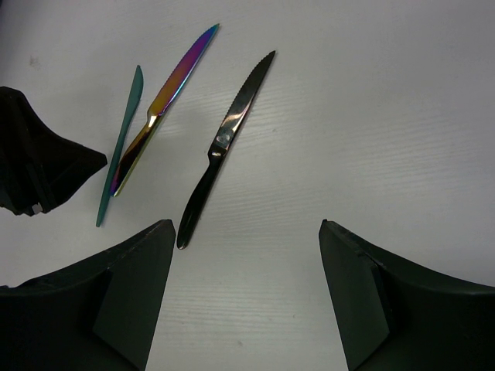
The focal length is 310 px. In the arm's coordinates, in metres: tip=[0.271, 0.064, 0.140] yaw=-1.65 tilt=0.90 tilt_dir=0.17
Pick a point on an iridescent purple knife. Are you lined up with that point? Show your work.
Iridescent purple knife: pixel (174, 84)
Going straight down, the gripper lands at: (293, 207)
Error right in the image ≈ -0.122 m
Error up in the image ≈ 0.128 m
Image right, in the arm's axes = (cos(yaw), sin(yaw)) = (cos(-1.65), sin(-1.65)) = (-0.079, -0.997)
Image up, in the arm's axes = (-sin(yaw), cos(yaw)) = (0.997, -0.079)
Move = error right · image right + error up · image up = -0.122 · (-0.079, -0.997) + 0.128 · (0.997, -0.079) = (0.137, 0.112) m
Goal = tip + move = (0.271, 0.064) + (0.137, 0.112) = (0.408, 0.176) m
Length of the move = √(0.137² + 0.112²) = 0.177 m
Lined up (within 0.02 m)? 0.177 ≥ 0.02, so no
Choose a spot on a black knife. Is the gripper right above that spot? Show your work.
Black knife: pixel (234, 119)
Going straight down, the gripper lands at: (293, 207)
Error right in the image ≈ -0.055 m
Error up in the image ≈ 0.086 m
Image right, in the arm's axes = (cos(yaw), sin(yaw)) = (cos(-1.65), sin(-1.65)) = (-0.079, -0.997)
Image up, in the arm's axes = (-sin(yaw), cos(yaw)) = (0.997, -0.079)
Move = error right · image right + error up · image up = -0.055 · (-0.079, -0.997) + 0.086 · (0.997, -0.079) = (0.090, 0.048) m
Goal = tip + move = (0.271, 0.064) + (0.090, 0.048) = (0.361, 0.112) m
Length of the move = √(0.090² + 0.048²) = 0.102 m
Lined up (within 0.02 m)? 0.102 ≥ 0.02, so no
